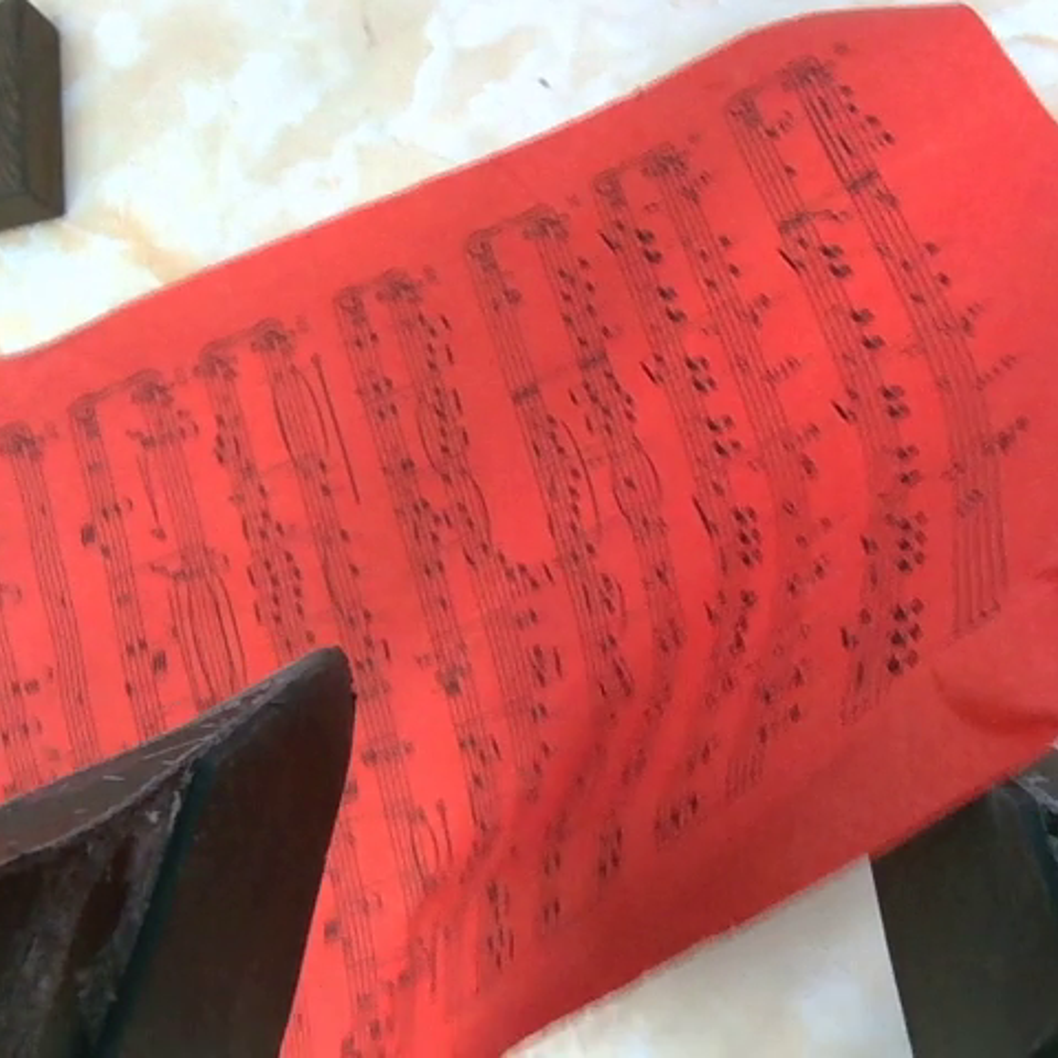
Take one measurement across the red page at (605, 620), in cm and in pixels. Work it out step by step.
Physical size ≈ 18.6 cm
Edge pixels: (419, 189), (735, 921)
Size in pixels = √((735 − 419)² + (921 − 189)²) = 797 px
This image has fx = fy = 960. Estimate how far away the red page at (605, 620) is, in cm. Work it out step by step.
Distance = focal length × physical size / size in pixels = 960 × 18.6 / 797 = 22.4 cm
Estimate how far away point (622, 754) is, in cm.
20.0
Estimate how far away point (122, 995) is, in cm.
7.9
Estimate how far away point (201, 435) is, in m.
0.235
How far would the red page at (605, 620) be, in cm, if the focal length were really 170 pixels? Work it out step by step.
Distance = focal length × physical size / size in pixels = 170 × 18.6 / 797 = 4.0 cm
